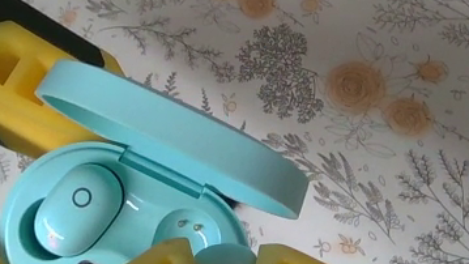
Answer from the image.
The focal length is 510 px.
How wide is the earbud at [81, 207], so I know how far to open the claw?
0.014m.
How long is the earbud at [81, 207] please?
0.021m.
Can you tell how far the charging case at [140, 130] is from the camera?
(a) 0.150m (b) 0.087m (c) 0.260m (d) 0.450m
(b) 0.087m
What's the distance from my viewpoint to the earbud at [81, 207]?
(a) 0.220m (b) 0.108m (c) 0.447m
(b) 0.108m
